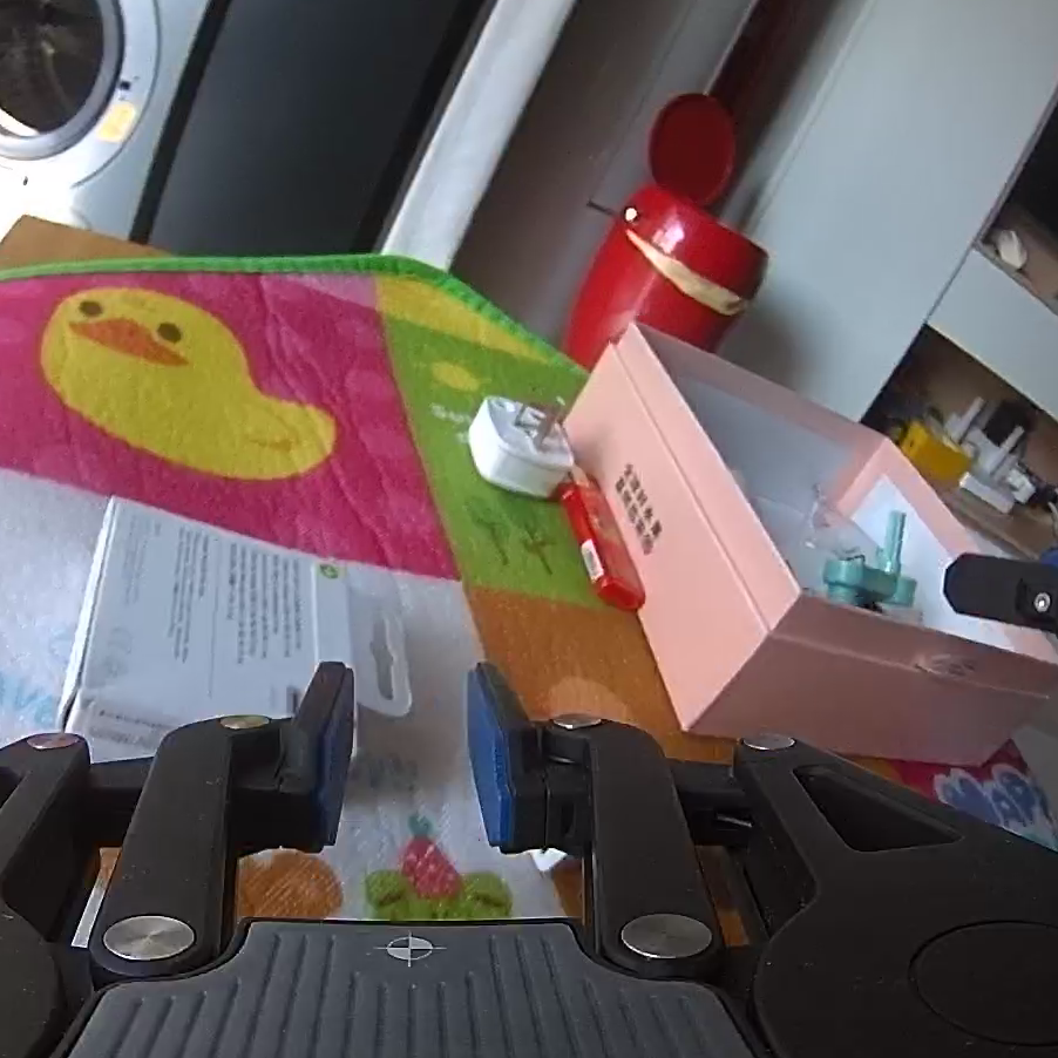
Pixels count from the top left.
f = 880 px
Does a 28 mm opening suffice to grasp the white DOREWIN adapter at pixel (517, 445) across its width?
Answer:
no
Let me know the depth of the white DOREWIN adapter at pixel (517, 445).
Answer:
37.0 cm
